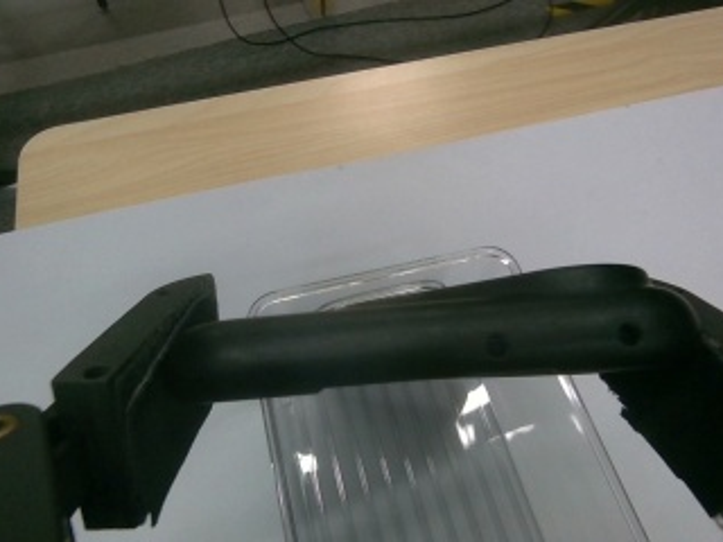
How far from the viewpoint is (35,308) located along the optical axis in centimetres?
24.6

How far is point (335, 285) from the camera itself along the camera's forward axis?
0.845 feet

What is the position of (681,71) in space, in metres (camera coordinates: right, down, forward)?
(0.252, -0.158, 0.383)

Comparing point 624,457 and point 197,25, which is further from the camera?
point 197,25

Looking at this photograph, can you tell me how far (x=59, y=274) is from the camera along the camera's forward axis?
10.04 inches

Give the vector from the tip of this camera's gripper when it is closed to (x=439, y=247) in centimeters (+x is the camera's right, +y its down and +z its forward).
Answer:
(3.2, -2.0, 15.8)

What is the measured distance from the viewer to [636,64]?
15.12 inches

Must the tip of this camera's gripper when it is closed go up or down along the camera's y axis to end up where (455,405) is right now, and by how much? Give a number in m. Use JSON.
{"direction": "down", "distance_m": 0.057}

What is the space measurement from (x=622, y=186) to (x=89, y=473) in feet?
1.024

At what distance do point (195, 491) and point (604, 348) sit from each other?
194 mm

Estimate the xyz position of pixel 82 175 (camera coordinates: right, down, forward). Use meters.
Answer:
(-0.181, -0.062, 0.316)

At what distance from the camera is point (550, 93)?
0.364 meters

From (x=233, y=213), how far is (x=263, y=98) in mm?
118

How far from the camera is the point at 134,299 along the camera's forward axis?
0.822 feet

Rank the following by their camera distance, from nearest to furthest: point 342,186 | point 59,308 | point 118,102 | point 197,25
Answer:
1. point 59,308
2. point 342,186
3. point 118,102
4. point 197,25

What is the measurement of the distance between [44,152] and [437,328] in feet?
1.139

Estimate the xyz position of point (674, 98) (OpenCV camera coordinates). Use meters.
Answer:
(0.216, -0.119, 0.334)

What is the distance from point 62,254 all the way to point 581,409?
0.277m

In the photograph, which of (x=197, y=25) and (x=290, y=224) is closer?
(x=290, y=224)

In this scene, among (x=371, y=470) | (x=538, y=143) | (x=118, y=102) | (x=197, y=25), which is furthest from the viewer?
(x=197, y=25)

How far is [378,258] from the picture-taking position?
266 millimetres

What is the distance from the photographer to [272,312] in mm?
249

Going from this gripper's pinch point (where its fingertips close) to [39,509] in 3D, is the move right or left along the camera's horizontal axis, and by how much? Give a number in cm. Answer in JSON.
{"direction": "left", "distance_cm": 4.4}

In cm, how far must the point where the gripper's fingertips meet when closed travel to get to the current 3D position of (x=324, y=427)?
13.1

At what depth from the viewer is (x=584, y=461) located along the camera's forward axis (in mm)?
219

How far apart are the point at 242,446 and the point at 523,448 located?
0.126 meters

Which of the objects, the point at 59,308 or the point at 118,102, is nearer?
the point at 59,308
